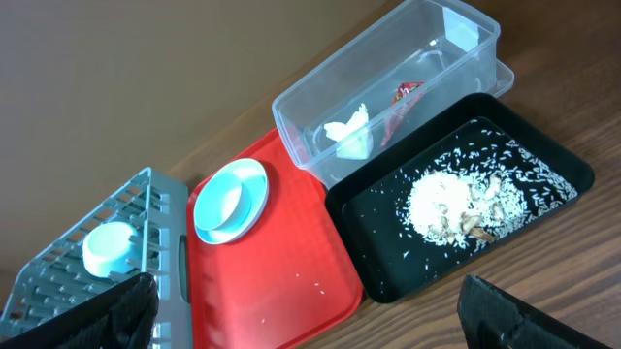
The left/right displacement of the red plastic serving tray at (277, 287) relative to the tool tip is five centimetres left.
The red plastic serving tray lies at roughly forty-eight centimetres from the camera.
